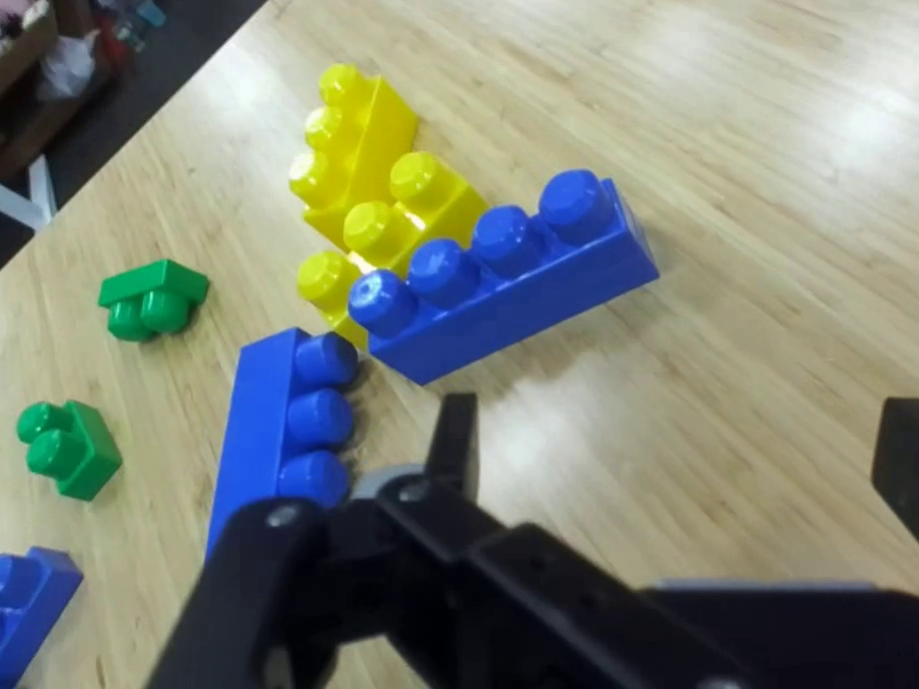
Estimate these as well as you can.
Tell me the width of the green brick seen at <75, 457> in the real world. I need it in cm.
About 6.6 cm across.

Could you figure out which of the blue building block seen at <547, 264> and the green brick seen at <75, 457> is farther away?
The green brick sits farther back.

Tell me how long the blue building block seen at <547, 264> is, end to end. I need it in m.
0.120 m.

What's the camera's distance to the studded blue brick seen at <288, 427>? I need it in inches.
The studded blue brick seen at <288, 427> sits about 13.1 in away.

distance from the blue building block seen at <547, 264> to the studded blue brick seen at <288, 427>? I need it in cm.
Roughly 14.2 cm.

